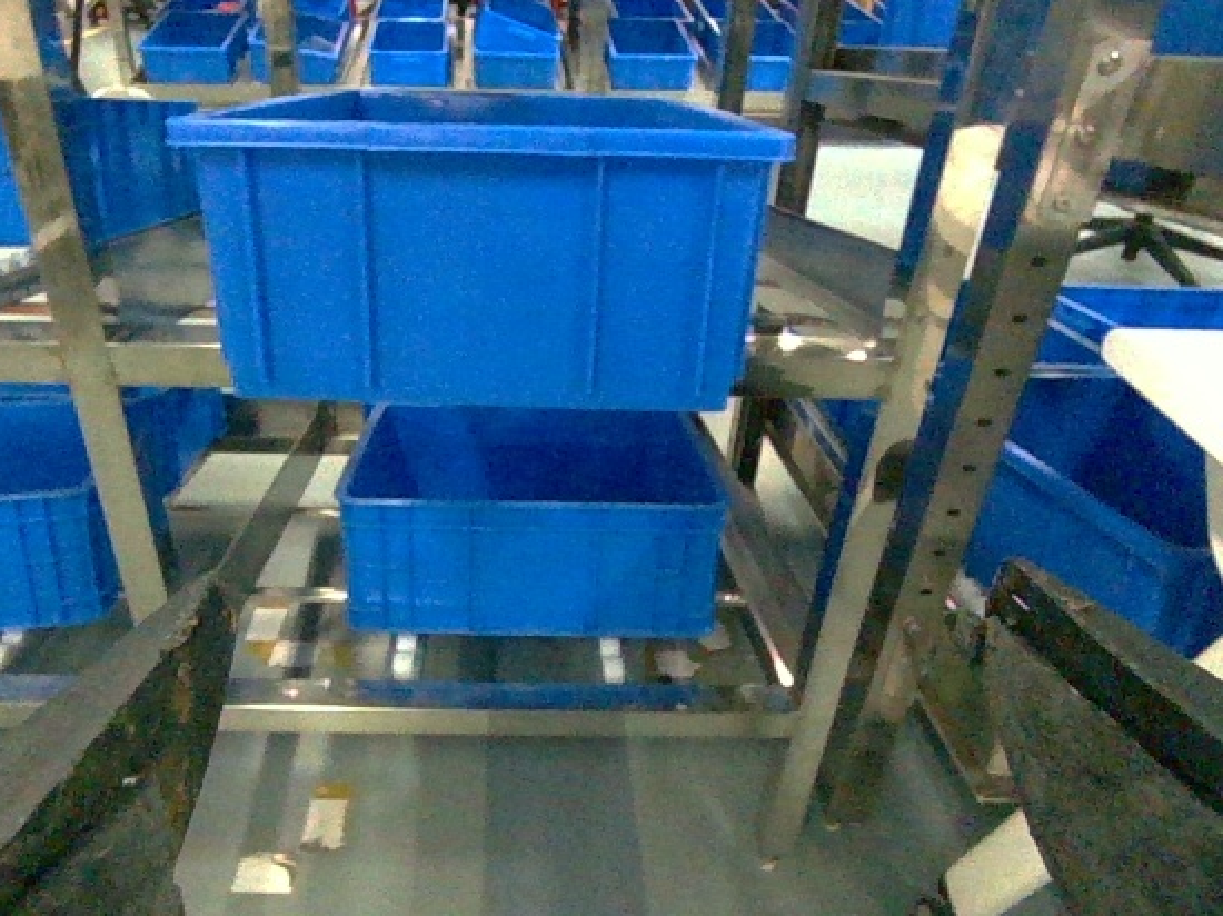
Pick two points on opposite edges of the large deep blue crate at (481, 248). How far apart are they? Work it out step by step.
Real span ≈ 32.2 cm
Edge pixels: (209, 242), (754, 255)
Apparent span = √((754 − 209)² + (255 − 242)²) = 545 px
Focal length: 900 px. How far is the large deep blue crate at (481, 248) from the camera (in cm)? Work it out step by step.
Depth = focal length × real span ÷ apparent span = 900 × 32.2 ÷ 545 = 53.2 cm
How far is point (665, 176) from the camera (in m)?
0.504
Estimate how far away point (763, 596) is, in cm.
112.4
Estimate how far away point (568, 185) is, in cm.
50.5
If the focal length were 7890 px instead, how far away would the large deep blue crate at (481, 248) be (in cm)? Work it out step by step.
Depth = focal length × real span ÷ apparent span = 7890 × 32.2 ÷ 545 = 466.2 cm
